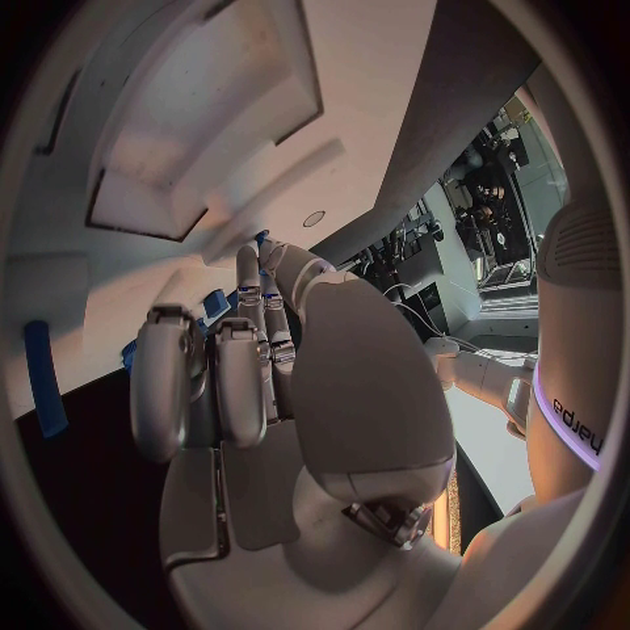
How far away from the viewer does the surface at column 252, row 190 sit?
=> Looks like 8.4 cm.
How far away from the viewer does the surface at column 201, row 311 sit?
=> Looks like 18.4 cm.
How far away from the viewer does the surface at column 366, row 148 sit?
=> Looks like 9.8 cm.
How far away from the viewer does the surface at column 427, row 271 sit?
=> Looks like 128.7 cm.
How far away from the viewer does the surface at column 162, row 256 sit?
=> Looks like 8.0 cm.
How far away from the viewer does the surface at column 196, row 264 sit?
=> Looks like 11.1 cm.
